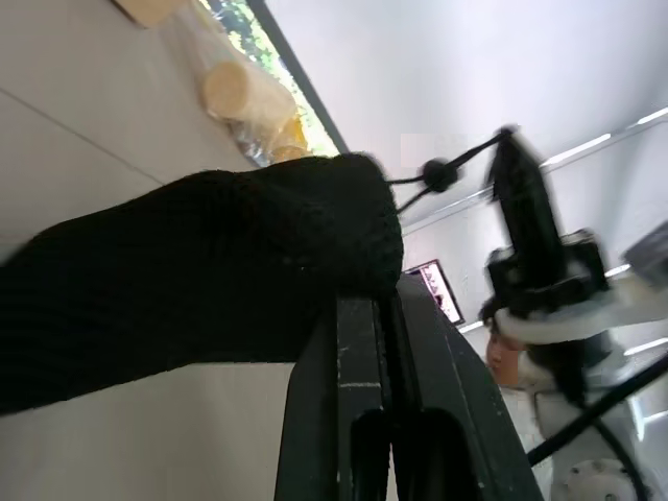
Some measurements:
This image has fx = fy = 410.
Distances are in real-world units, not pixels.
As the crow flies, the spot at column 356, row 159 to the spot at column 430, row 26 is 0.857 m.
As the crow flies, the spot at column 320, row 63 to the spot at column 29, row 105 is 0.739 m.
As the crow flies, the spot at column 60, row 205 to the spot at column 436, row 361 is 0.187 m.
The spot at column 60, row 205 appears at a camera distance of 0.184 m.
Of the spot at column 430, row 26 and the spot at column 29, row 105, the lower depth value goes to the spot at column 29, row 105.
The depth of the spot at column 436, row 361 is 0.065 m.
